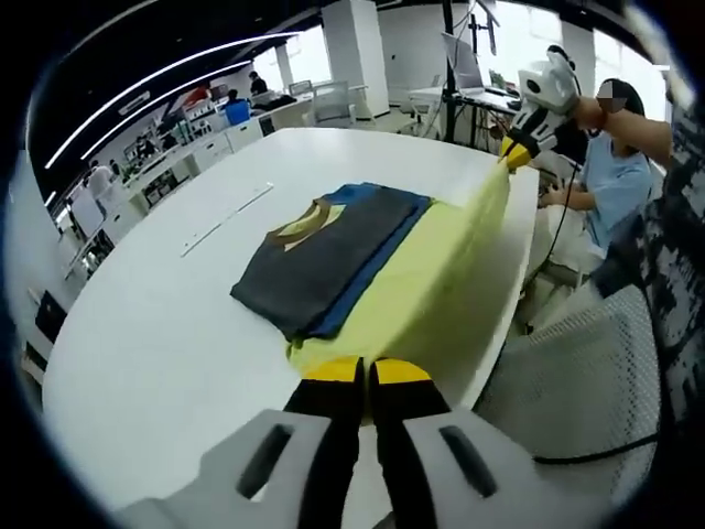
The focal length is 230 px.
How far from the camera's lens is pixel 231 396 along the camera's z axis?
8.13 inches

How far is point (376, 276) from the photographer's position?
12.02 inches

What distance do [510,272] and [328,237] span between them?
0.917ft

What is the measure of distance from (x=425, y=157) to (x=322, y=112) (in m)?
2.558

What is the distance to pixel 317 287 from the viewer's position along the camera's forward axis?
29.6 cm

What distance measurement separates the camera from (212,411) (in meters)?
0.190

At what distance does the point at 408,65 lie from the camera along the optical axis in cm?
356.1

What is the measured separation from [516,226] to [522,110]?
0.199 m

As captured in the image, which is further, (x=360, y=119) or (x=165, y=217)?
(x=360, y=119)

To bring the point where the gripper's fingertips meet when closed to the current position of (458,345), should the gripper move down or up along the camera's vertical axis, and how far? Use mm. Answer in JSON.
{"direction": "down", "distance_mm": 43}

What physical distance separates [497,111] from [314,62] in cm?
578.4

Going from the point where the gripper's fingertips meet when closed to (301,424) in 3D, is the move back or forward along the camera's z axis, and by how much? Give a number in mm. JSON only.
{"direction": "back", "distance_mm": 69}

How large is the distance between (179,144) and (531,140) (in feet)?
19.418

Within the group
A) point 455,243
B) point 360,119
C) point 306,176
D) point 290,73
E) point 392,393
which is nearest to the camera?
point 392,393

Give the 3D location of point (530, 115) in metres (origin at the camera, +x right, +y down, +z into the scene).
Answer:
(0.246, -0.212, 0.225)

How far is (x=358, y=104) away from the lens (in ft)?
11.049

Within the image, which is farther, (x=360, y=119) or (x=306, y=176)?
(x=360, y=119)

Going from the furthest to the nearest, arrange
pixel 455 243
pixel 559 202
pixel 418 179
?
pixel 559 202 > pixel 418 179 > pixel 455 243

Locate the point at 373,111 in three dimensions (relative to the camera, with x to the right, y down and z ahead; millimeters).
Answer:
(212, -2882, 3897)

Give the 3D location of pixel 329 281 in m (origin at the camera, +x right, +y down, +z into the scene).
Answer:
(-0.043, 0.029, 0.302)

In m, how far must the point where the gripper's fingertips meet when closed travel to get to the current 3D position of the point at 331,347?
0.132

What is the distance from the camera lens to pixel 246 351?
0.817 ft

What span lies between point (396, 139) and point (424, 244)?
50.1 centimetres

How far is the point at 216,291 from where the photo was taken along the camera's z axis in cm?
32.4

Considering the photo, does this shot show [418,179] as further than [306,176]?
No

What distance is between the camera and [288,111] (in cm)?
272.3

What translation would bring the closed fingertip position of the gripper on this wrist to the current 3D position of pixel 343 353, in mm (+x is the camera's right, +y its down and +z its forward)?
(-19, 51, 113)
